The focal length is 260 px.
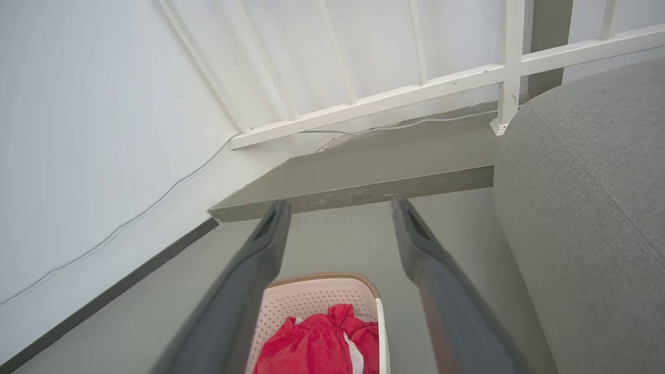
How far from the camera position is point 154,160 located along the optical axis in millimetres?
763

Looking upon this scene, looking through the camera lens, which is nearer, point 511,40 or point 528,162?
point 528,162

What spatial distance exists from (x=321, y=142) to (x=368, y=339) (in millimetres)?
777

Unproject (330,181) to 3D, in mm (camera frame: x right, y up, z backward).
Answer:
(-18, 5, -794)

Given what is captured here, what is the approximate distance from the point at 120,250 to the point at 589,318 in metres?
1.113

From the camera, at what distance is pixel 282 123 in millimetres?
811

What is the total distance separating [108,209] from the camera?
0.739 meters

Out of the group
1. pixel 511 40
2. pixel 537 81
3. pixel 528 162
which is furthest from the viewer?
pixel 537 81

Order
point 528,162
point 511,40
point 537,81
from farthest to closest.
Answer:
point 537,81, point 511,40, point 528,162

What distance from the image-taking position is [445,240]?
1.904ft

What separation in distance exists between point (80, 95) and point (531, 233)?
1000 millimetres

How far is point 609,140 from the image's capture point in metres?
0.238

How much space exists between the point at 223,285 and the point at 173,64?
84.9 cm

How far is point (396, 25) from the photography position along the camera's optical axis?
30.84 inches

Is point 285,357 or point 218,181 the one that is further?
point 218,181

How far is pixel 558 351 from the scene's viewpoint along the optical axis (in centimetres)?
27.3

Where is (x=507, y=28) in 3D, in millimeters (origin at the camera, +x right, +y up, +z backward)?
(379, 342, -547)

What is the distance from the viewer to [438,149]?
0.729 m

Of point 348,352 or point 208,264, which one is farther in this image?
point 208,264

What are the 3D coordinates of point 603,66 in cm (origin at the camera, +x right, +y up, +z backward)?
(77.7, 33.8, -69.4)

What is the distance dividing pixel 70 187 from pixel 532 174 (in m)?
1.057

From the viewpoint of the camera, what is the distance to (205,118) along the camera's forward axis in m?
0.799

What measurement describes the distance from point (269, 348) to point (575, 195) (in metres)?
0.516
